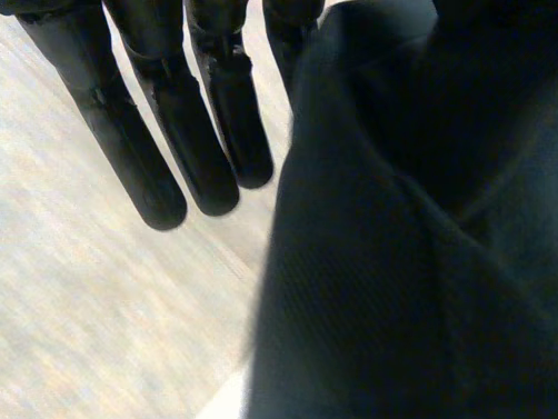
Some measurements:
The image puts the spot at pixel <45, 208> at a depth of 59.0 cm.
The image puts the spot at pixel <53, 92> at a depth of 61.2 cm.
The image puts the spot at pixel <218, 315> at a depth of 65.3 cm.
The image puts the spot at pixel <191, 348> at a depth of 63.4 cm.
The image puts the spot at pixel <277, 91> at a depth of 73.4 cm.
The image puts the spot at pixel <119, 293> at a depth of 60.9 cm.
